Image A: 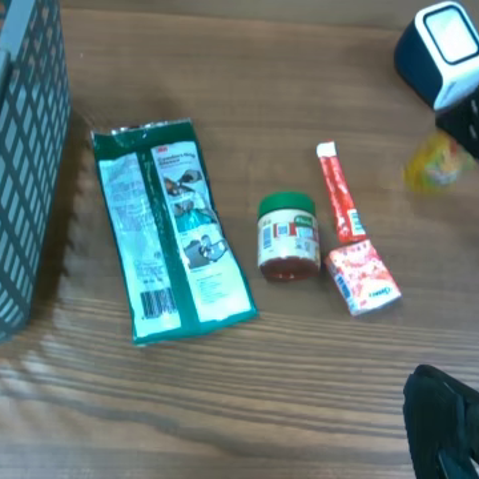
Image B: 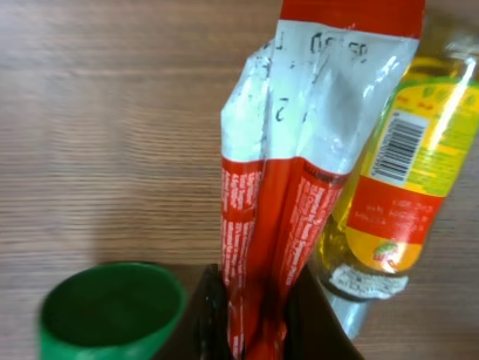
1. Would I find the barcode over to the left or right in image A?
Left.
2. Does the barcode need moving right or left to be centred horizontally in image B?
Left.
